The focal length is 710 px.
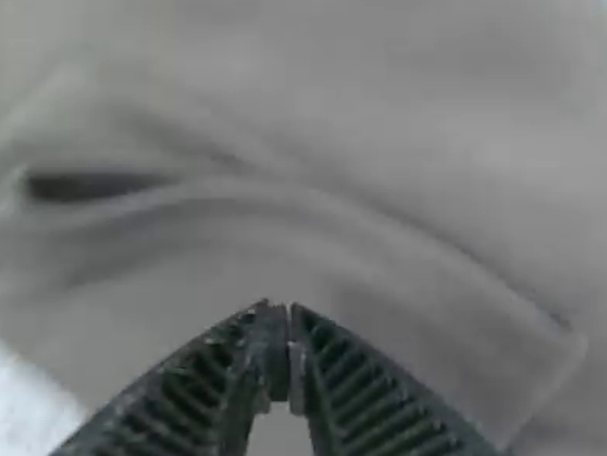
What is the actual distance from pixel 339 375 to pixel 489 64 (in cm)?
5.8

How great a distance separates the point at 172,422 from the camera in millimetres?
99

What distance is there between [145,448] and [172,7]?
0.07 meters

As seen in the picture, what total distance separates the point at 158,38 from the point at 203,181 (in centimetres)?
2.7

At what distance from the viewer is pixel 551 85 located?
0.12 meters

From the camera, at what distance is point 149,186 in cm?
13.7

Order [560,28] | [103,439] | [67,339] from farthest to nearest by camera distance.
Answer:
[67,339] > [560,28] > [103,439]

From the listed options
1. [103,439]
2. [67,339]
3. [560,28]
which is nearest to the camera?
[103,439]

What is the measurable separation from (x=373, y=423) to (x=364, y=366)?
0.041ft

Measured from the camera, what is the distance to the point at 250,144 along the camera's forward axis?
0.432ft

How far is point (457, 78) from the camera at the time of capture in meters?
0.12

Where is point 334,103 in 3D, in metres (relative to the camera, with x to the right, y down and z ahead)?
(0.006, -0.022, 0.127)

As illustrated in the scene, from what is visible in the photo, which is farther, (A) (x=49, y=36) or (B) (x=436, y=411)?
(A) (x=49, y=36)

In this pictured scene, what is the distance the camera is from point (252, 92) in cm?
12.8

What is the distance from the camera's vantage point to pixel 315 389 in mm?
108

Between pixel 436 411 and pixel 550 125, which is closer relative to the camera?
pixel 436 411

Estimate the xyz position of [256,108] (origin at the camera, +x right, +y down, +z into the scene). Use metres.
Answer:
(-0.008, -0.022, 0.129)

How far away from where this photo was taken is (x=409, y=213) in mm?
132

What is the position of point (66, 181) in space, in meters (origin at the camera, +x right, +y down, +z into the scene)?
(-0.045, -0.009, 0.137)

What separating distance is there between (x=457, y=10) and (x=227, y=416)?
2.95 inches

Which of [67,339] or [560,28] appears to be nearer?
[560,28]

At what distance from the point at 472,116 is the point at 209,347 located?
60 mm

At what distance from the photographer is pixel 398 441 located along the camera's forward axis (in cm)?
9.5
